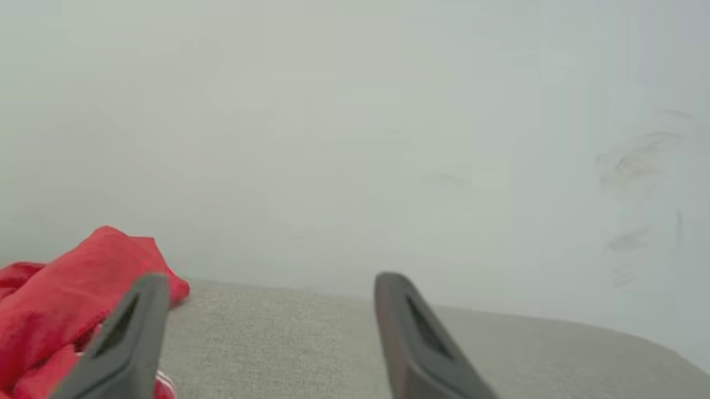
[INFO] closer: the surface at (573, 364) or the surface at (77, 196): The surface at (573, 364).
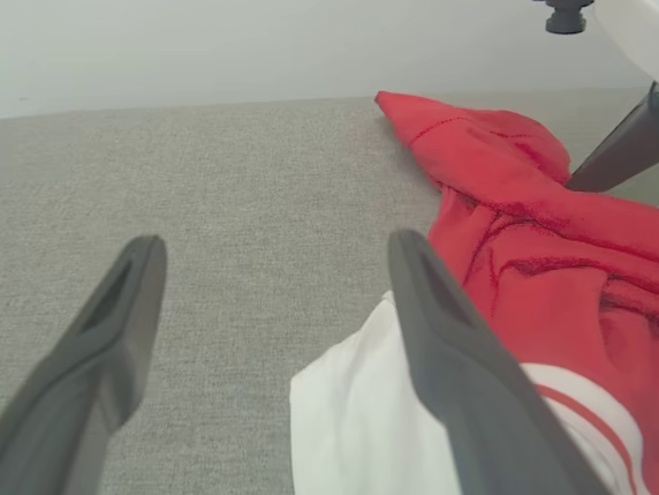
[INFO] closer: the surface at (497, 223) or the surface at (0, 440): The surface at (0, 440).
